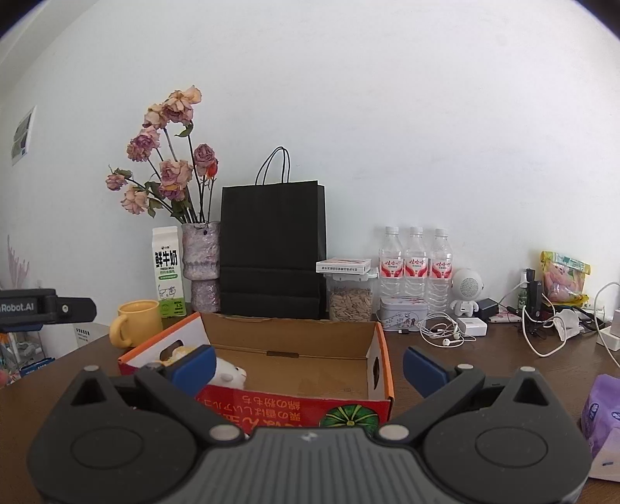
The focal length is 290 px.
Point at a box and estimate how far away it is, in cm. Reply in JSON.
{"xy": [349, 293], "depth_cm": 63.7}
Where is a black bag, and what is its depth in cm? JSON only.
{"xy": [272, 228], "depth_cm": 65.8}
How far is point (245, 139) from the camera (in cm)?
73.8
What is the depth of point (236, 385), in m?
0.345
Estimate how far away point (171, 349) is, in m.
0.407
